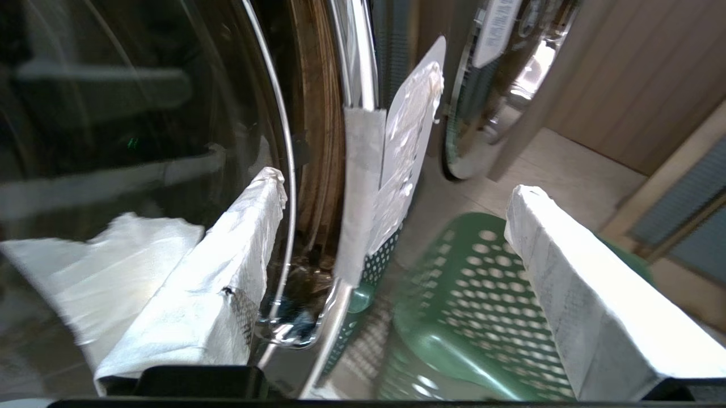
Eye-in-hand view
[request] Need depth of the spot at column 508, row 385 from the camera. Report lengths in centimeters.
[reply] It's 65 cm away.
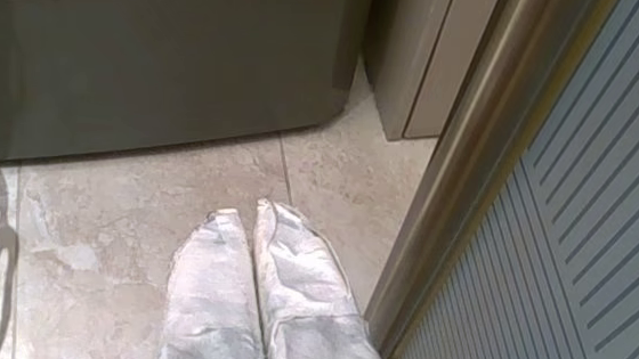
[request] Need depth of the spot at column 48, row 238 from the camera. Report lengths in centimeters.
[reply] It's 84 cm away.
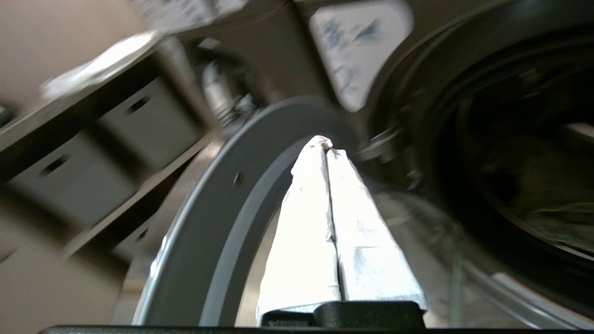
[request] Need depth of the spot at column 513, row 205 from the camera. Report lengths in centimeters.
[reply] It's 56 cm away.
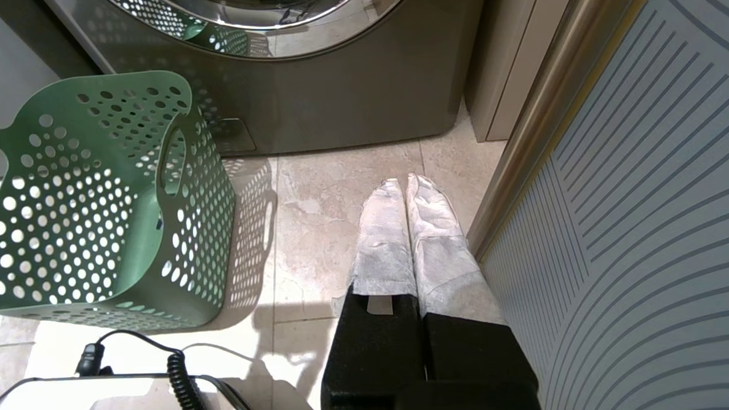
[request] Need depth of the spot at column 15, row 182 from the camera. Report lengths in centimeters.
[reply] It's 60 cm away.
